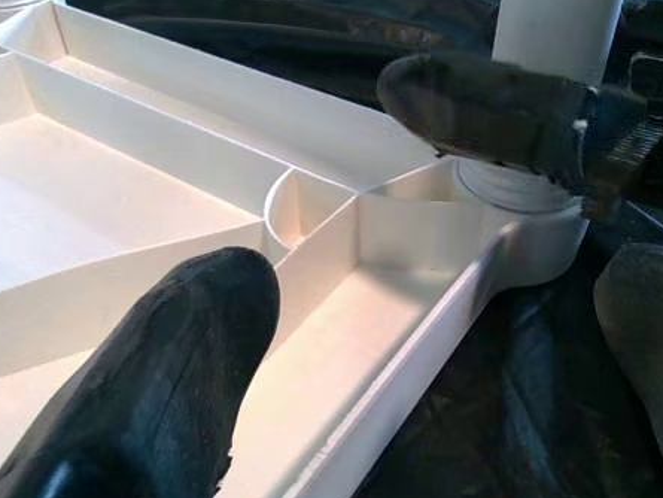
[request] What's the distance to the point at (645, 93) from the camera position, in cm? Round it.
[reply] 14 cm
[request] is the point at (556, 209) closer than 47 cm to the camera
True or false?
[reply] true
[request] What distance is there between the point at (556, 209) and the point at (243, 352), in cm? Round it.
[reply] 14 cm
